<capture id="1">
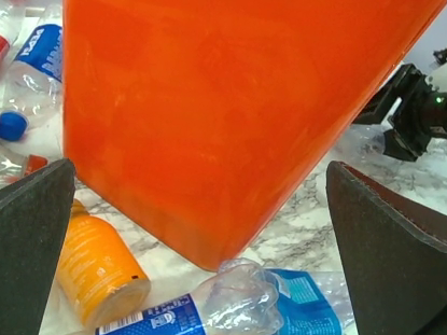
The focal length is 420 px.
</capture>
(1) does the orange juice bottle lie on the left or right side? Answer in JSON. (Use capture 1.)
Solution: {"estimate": "left"}
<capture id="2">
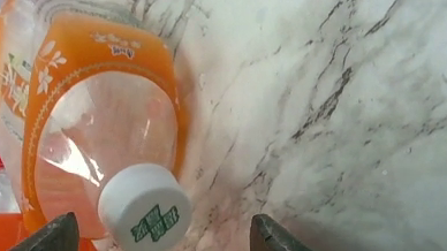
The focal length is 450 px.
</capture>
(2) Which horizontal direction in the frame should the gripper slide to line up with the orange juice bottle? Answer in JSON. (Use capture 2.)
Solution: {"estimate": "left"}
